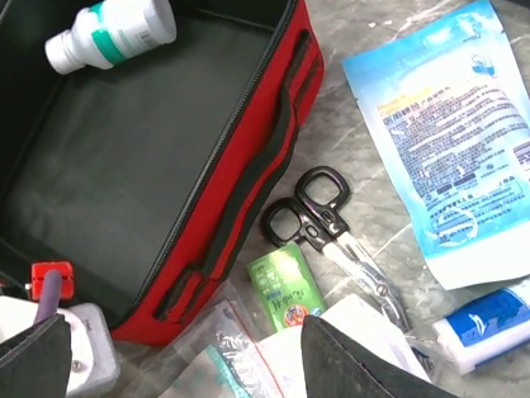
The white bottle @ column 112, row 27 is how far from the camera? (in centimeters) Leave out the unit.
36.6
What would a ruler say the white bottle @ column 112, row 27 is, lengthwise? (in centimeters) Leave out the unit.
10.6
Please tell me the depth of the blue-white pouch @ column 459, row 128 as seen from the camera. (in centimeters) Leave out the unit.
29.9
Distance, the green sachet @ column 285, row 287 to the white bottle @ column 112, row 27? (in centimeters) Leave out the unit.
23.0
